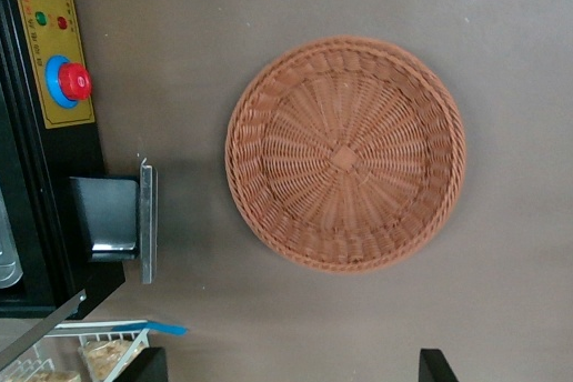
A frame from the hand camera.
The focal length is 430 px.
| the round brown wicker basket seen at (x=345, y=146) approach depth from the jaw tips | 41.2cm |
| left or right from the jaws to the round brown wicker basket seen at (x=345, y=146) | Right |
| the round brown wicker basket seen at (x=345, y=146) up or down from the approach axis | Up |
